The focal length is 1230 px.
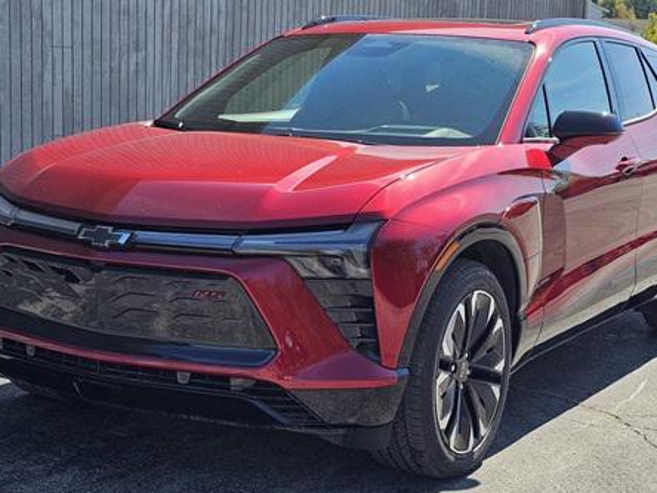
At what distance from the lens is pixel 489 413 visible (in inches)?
190

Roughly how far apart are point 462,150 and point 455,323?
29.1 inches

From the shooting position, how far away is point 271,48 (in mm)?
6222

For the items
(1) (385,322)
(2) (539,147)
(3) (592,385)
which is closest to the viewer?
(1) (385,322)

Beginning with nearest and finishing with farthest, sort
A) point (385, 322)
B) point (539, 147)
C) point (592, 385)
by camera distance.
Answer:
point (385, 322) → point (539, 147) → point (592, 385)

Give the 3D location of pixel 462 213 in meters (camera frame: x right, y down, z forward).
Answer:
(0.49, -0.12, 4.46)

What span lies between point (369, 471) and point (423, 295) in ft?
2.79

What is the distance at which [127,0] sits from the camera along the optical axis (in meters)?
10.4

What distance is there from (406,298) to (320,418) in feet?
1.64

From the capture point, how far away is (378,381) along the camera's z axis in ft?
13.6

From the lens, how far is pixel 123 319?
4.17m

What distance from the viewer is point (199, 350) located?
409 centimetres

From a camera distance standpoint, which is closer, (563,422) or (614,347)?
(563,422)

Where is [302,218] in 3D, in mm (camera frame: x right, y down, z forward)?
(-86, -94, 4108)

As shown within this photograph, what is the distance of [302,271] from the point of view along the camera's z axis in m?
4.08

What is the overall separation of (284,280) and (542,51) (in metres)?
2.12

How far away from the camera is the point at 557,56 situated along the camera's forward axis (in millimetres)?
5658

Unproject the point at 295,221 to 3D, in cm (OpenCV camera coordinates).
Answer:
(-11, -8, 410)

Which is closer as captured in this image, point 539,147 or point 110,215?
point 110,215

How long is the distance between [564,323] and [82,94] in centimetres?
574

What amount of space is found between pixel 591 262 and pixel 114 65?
19.3 feet

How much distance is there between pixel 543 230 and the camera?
5.11m

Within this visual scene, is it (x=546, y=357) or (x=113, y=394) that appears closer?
(x=113, y=394)
